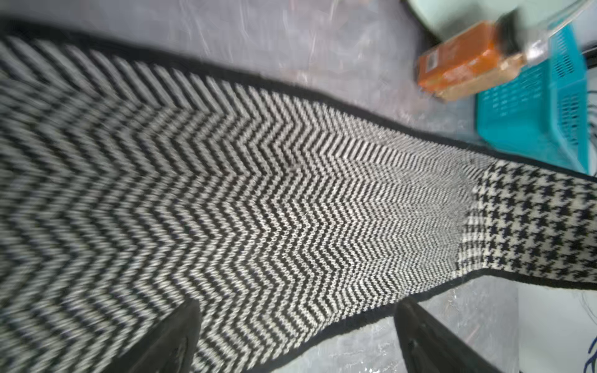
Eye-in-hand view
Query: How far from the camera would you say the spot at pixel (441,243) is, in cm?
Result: About 33 cm.
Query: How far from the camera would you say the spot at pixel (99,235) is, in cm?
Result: About 12 cm.
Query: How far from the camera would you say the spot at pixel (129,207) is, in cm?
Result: About 13 cm.
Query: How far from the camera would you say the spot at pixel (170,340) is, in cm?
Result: About 7 cm.
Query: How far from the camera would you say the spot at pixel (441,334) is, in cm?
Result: About 7 cm.
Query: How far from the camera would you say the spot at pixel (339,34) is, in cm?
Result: About 23 cm.
